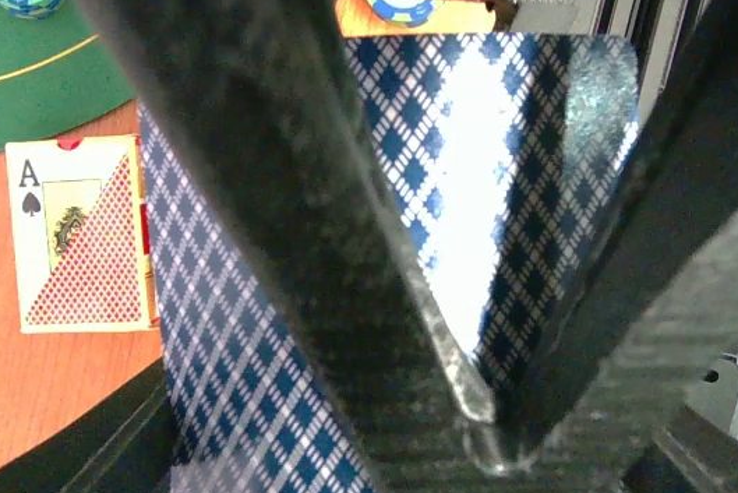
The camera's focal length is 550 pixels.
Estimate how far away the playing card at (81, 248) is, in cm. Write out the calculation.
True size ~ 9.0 cm
Endpoints: (72, 141), (89, 330)
Apparent size = sqrt((89 - 72)**2 + (330 - 141)**2) = 190 px
Depth = focal length * true size / apparent size = 550 * 9.0 / 190 = 26.1 cm
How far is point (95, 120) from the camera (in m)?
0.27
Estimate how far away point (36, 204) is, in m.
0.26
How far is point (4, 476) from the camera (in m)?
0.05
